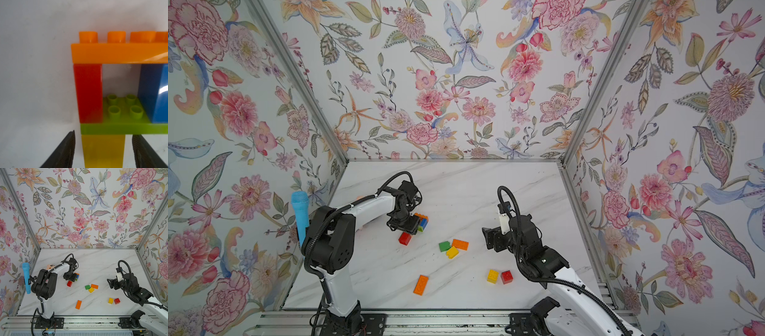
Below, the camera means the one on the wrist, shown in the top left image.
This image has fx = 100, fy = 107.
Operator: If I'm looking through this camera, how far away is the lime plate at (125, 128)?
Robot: about 6.6 cm
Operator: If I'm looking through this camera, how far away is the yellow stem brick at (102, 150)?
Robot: about 7.8 cm
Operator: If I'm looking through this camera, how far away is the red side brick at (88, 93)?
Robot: about 6.1 cm
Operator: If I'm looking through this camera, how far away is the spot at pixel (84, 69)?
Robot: about 5.6 cm
